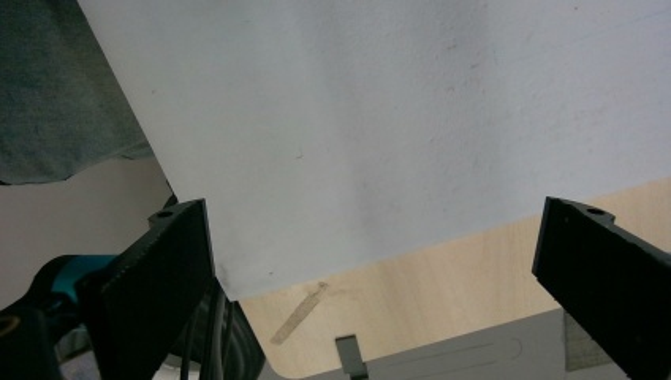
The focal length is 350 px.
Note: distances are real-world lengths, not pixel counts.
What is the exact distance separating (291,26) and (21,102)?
26.4cm

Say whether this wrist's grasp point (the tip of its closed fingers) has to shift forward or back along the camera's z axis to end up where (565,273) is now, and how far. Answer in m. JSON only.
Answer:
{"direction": "back", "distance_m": 0.025}

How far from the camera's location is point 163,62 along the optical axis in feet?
0.76

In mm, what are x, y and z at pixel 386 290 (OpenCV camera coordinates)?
(47, 93, 315)

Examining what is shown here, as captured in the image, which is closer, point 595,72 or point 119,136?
point 595,72

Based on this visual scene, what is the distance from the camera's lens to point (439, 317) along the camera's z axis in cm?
32.5

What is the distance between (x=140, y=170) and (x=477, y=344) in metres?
1.16

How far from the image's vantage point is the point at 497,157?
0.26 m

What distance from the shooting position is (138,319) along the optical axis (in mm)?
65

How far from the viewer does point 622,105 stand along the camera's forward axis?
24.8cm

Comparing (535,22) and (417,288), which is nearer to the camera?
(535,22)

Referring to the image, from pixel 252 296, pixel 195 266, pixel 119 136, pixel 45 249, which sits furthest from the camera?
pixel 45 249

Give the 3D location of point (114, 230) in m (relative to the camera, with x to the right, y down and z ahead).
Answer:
(-0.611, 0.114, 0.947)

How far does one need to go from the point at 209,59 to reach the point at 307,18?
71 mm

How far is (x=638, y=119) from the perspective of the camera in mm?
252

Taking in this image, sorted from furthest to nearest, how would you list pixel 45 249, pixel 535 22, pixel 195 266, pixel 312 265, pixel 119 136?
pixel 45 249 > pixel 119 136 > pixel 312 265 > pixel 535 22 > pixel 195 266

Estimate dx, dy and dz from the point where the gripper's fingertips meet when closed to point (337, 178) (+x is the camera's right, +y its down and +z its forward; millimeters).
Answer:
(-7, -15, 147)

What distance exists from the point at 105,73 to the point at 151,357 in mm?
321

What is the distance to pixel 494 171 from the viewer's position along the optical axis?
262 millimetres

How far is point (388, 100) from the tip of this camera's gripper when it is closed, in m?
0.15

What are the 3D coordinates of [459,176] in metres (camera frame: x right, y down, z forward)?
(0.095, -0.010, 0.262)

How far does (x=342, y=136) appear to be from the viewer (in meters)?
0.25

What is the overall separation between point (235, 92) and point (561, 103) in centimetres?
23.3

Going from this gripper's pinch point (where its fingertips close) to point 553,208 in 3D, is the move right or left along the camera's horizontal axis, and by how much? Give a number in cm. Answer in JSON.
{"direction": "right", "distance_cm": 4.9}

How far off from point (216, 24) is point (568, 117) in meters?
0.26

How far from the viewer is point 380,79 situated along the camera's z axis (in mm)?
238

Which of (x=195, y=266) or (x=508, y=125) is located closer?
(x=195, y=266)
